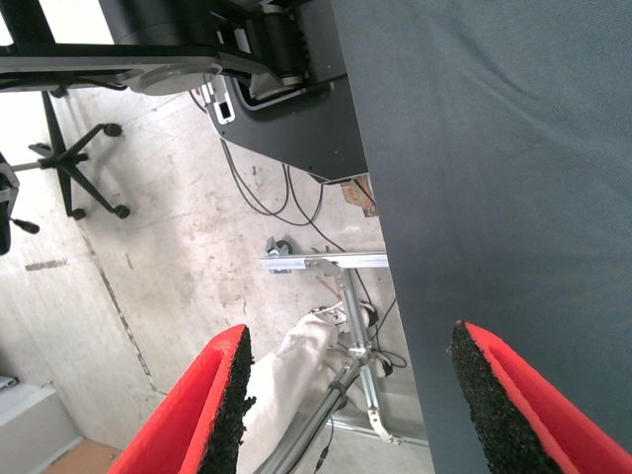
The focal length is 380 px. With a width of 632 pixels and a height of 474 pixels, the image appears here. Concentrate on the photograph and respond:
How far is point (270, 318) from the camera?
5.567 feet

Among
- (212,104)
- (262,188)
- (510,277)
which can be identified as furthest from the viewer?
(262,188)

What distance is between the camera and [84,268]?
7.680 ft

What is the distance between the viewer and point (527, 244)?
21.7 cm

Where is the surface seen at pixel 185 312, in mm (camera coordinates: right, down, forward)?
(-694, 362, 1984)

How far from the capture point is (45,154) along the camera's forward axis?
76.30 inches

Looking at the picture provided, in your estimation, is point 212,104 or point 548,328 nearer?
point 548,328

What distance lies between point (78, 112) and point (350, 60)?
82.71 inches

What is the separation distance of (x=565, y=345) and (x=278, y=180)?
4.207ft

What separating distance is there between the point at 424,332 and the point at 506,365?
0.20m

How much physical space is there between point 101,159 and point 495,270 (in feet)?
6.88

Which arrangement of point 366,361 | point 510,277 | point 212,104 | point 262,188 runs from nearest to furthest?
point 510,277
point 212,104
point 366,361
point 262,188

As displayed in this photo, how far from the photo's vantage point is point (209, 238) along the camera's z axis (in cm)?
172.2

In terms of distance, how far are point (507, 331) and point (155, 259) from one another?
6.472 feet

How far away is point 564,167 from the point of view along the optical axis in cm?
19.7

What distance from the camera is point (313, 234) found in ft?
4.73

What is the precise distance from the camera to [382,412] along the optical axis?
4.803ft

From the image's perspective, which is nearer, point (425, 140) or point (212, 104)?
point (425, 140)

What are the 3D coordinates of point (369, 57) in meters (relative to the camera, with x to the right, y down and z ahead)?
(0.031, -0.110, 0.225)

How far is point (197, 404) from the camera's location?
0.07m

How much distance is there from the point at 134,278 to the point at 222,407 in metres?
2.29

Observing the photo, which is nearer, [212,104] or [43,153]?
[212,104]

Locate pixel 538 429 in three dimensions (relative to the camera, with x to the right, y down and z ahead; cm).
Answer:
(3.6, 3.0, 6.2)
